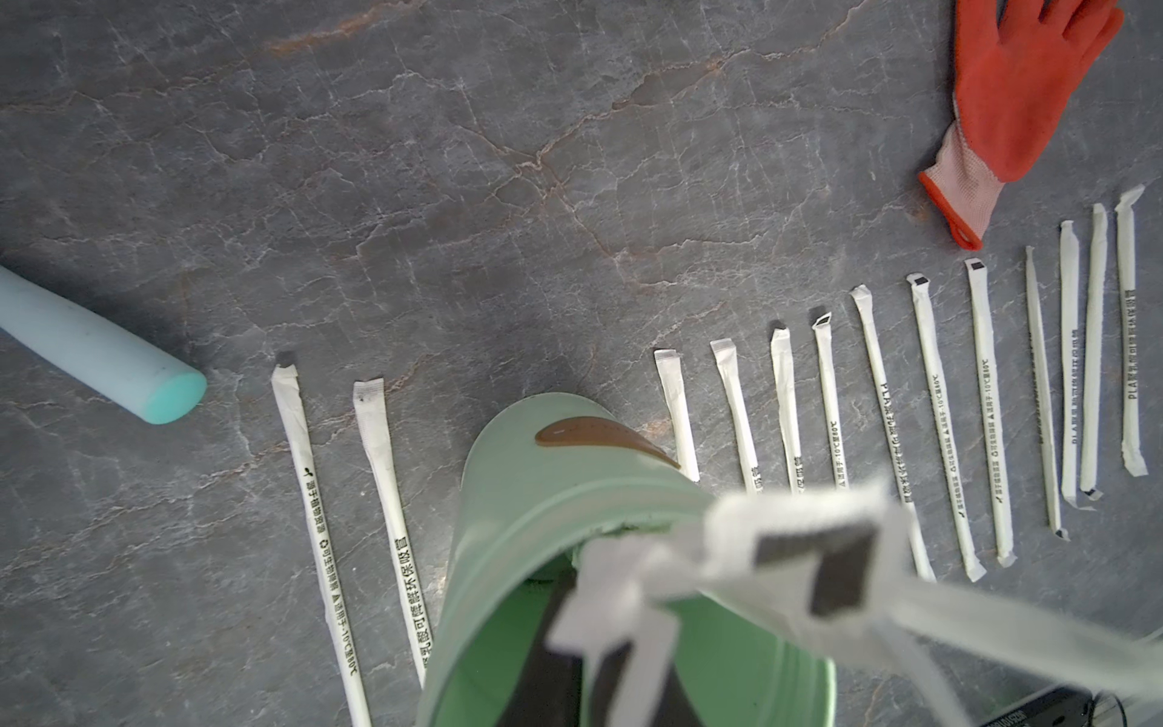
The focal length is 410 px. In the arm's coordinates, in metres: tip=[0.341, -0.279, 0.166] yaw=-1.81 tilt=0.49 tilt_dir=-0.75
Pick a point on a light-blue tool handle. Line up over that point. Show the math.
Light-blue tool handle: pixel (167, 392)
Where the gripper would land: (522, 438)
Error right in the picture ≈ -0.151 m
Error up in the picture ≈ 0.034 m
Picture right, in the arm's axes = (cos(yaw), sin(yaw)) = (cos(-1.81), sin(-1.81)) = (-0.237, -0.972)
Picture up, in the arm's axes = (-sin(yaw), cos(yaw)) = (0.972, -0.237)
Move = error right × picture right + error up × picture up = -0.151 × (-0.237, -0.972) + 0.034 × (0.972, -0.237) = (0.069, 0.139) m
Goal = tip + move = (0.341, -0.279) + (0.069, 0.139) = (0.410, -0.140) m
Length of the move = √(0.069² + 0.139²) = 0.155 m
Lined up already (within 0.02 m)? 0.155 ≥ 0.02, so no
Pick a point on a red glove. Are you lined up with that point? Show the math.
Red glove: pixel (1023, 64)
Where the gripper would land: (522, 438)
Error right in the picture ≈ 0.351 m
Error up in the picture ≈ 0.235 m
Picture right, in the arm's axes = (cos(yaw), sin(yaw)) = (cos(-1.81), sin(-1.81)) = (-0.237, -0.972)
Picture up, in the arm's axes = (-sin(yaw), cos(yaw)) = (0.972, -0.237)
Move = error right × picture right + error up × picture up = 0.351 × (-0.237, -0.972) + 0.235 × (0.972, -0.237) = (0.145, -0.397) m
Goal = tip + move = (0.341, -0.279) + (0.145, -0.397) = (0.486, -0.676) m
Length of the move = √(0.145² + (-0.397)²) = 0.423 m
Lined up (within 0.02 m)? 0.423 ≥ 0.02, so no
